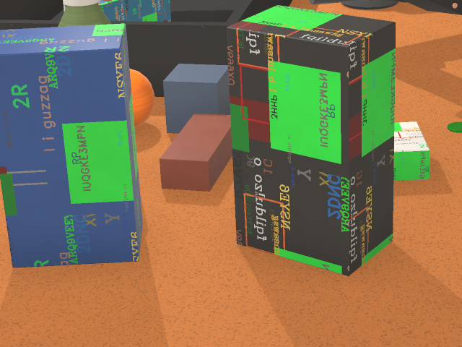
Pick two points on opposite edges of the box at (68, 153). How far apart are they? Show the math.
Physical size ~ 16.9 cm
Endpoints: (62, 27), (74, 264)
Size in pixels = sqrt((74 - 62)**2 + (264 - 27)**2) = 237 px
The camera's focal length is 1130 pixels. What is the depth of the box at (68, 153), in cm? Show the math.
Depth = focal length * physical size / size in pixels = 1130 * 16.9 / 237 = 80.6 cm
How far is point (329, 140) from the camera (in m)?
0.749
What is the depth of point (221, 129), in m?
0.973
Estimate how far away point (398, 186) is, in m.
0.913
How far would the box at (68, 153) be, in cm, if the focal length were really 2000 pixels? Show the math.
Depth = focal length * physical size / size in pixels = 2000 * 16.9 / 237 = 142.6 cm
